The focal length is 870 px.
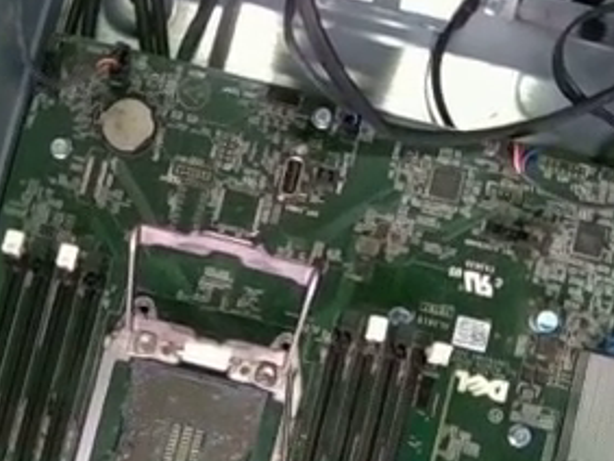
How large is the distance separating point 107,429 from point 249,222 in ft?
0.307

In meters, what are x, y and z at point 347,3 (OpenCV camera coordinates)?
(0.012, -0.068, 0.262)

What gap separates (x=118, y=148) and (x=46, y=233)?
42 millimetres

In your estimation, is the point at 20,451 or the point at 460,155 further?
the point at 460,155

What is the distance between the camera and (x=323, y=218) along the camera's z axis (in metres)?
0.331

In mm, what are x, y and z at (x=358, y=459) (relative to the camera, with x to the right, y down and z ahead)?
(18, 84, 316)

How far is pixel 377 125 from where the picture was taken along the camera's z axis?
12.46 inches

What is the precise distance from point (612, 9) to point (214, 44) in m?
0.154

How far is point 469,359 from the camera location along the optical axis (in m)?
0.329

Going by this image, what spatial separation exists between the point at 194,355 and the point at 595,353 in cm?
14.9

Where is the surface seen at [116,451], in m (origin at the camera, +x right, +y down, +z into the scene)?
(-0.071, 0.082, 0.314)

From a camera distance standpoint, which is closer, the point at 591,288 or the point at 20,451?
the point at 20,451

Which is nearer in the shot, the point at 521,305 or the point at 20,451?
the point at 20,451

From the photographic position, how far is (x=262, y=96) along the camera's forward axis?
33.4 cm

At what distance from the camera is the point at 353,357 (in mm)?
321

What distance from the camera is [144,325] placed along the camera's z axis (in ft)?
1.022

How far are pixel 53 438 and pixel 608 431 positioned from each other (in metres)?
0.203

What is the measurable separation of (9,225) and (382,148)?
0.145 meters

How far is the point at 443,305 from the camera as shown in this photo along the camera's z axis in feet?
1.086

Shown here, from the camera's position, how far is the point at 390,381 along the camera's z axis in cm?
31.9

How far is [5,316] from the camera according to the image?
0.316 metres
